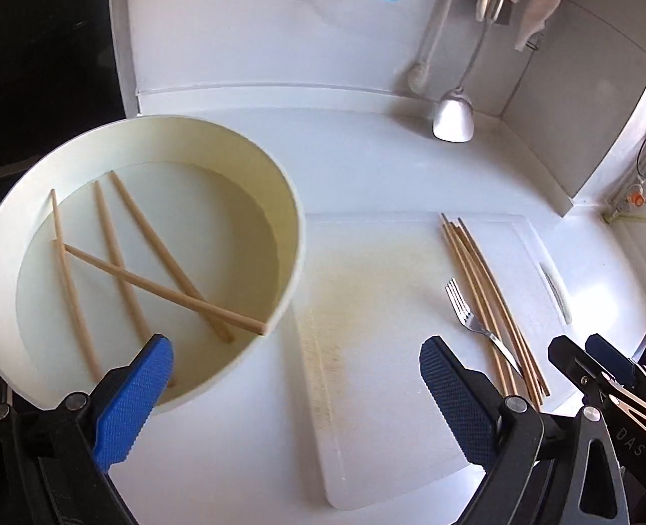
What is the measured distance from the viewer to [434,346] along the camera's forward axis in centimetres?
10.0

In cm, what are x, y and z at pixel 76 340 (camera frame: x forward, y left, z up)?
(18.1, 19.1, -6.5)

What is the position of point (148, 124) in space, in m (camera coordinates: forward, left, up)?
(0.261, 0.179, 0.143)

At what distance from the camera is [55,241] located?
0.713ft

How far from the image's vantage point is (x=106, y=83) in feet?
0.858

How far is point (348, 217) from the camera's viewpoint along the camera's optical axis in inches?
12.82

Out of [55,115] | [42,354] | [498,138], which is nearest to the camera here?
[42,354]

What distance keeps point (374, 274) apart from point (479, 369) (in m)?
0.141

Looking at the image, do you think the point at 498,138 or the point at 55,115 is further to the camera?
the point at 498,138

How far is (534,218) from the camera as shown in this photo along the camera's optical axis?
447mm

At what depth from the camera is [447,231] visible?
342mm

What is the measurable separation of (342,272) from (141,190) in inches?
8.65

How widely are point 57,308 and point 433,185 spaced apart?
464mm

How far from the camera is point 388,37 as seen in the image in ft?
1.292

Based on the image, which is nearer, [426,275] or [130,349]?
[130,349]

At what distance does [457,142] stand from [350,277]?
1.324 feet

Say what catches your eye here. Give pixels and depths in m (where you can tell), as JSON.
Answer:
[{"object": "white cutting board", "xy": [373, 367], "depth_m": 0.241}, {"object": "round white bowl", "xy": [291, 236]}, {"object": "metal fork", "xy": [465, 310], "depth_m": 0.288}]

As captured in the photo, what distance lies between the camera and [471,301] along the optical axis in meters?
0.297
